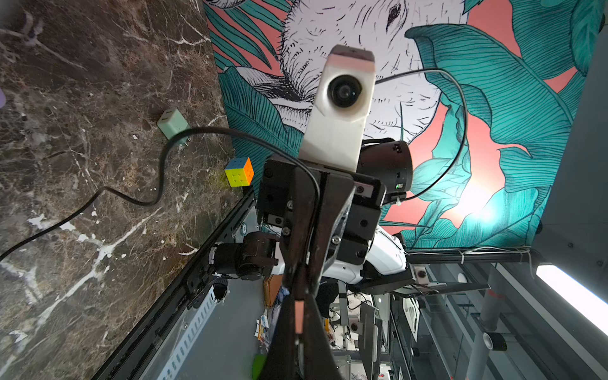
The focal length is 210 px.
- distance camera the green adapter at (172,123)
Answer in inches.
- 14.2 in
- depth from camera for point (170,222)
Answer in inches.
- 14.8 in
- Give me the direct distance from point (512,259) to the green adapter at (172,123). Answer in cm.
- 103.6 cm
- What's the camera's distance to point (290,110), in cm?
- 66.4 cm
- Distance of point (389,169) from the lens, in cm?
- 23.8 cm
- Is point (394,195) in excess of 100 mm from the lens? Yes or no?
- yes
